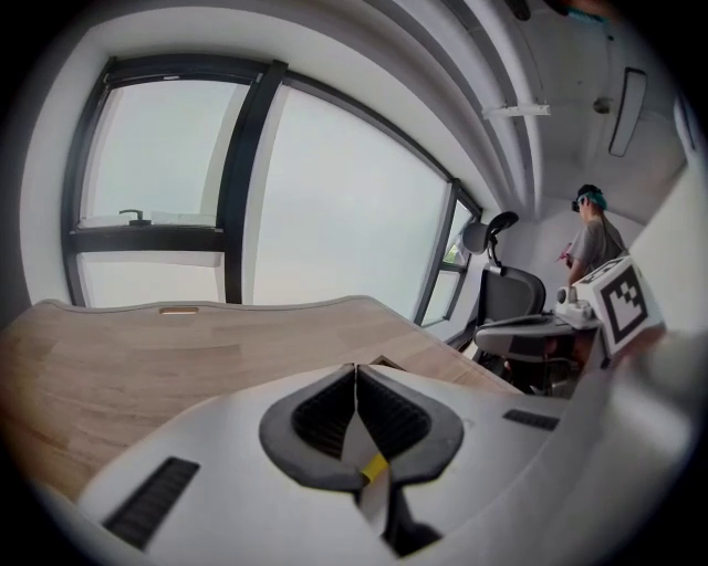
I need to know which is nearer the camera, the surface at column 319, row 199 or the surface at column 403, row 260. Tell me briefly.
The surface at column 319, row 199 is nearer.
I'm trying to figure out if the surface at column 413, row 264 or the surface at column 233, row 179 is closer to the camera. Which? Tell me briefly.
The surface at column 233, row 179 is in front.
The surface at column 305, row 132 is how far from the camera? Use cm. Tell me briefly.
Maybe 67.6 cm.
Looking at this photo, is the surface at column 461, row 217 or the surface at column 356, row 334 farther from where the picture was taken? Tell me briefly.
the surface at column 461, row 217
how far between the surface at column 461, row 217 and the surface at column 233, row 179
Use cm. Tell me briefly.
It's about 235.9 cm.
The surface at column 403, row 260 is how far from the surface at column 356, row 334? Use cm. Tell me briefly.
Roughly 110.5 cm.
